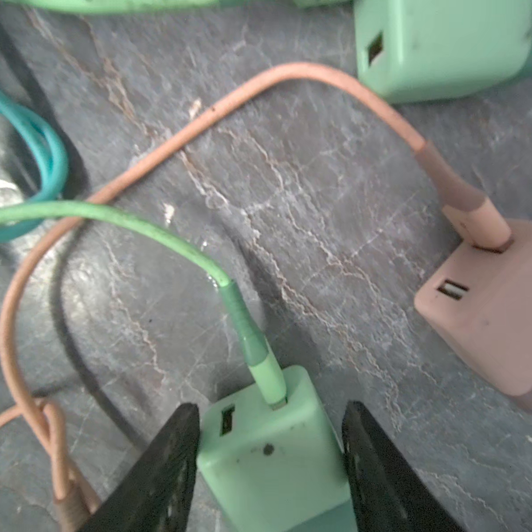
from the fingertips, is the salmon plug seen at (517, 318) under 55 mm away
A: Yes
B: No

B: No

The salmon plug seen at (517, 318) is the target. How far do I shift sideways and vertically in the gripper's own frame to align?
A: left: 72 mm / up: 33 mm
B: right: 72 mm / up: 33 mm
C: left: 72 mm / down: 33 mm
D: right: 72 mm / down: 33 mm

B: right: 72 mm / up: 33 mm

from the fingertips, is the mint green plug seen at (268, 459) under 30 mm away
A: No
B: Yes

B: Yes

